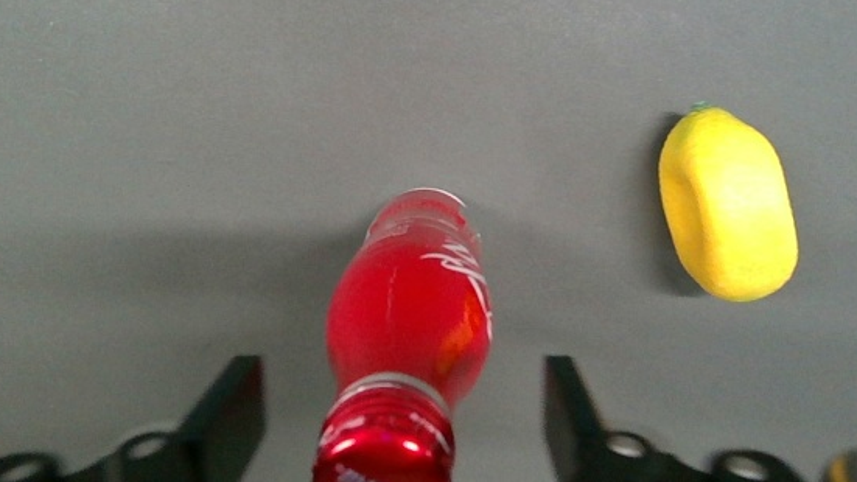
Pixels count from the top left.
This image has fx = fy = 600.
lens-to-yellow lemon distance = 24.3 centimetres
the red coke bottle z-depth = 14.4 centimetres
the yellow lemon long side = 8.7 centimetres
